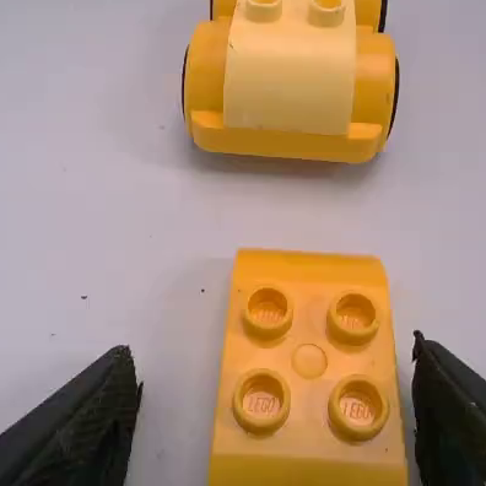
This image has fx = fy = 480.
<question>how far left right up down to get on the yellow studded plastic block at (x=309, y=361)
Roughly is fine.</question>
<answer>The in-plane displacement between the gripper axis and the yellow studded plastic block at (x=309, y=361) amounts to 1 cm to the right and 1 cm up.</answer>
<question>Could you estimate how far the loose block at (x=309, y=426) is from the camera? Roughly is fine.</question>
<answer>The loose block at (x=309, y=426) sits 8 cm from the camera.</answer>
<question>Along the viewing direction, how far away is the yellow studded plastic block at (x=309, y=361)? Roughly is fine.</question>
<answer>The camera sees the yellow studded plastic block at (x=309, y=361) at a depth of 9 cm.</answer>
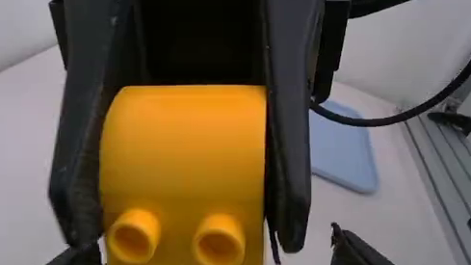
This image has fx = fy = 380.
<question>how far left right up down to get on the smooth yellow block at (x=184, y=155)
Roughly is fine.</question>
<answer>The in-plane displacement between the gripper axis and the smooth yellow block amounts to 1 cm to the left and 4 cm up.</answer>
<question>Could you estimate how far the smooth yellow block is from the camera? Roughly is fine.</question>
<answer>The smooth yellow block sits 7 cm from the camera.</answer>
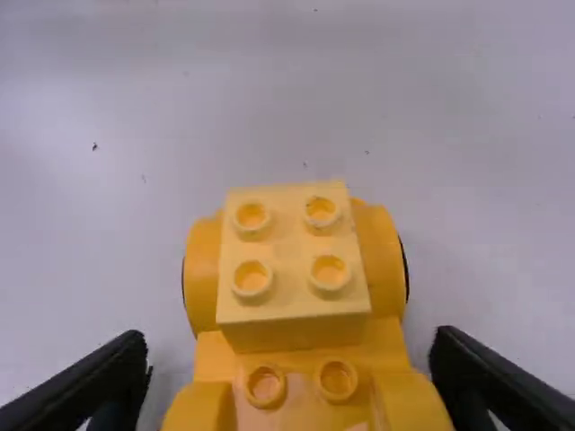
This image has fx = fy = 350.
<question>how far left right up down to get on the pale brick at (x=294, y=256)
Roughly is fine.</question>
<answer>The in-plane displacement between the gripper axis and the pale brick at (x=294, y=256) amounts to 0 cm to the right and 3 cm up.</answer>
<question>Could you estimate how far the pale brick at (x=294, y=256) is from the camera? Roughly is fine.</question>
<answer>The pale brick at (x=294, y=256) sits 8 cm from the camera.</answer>
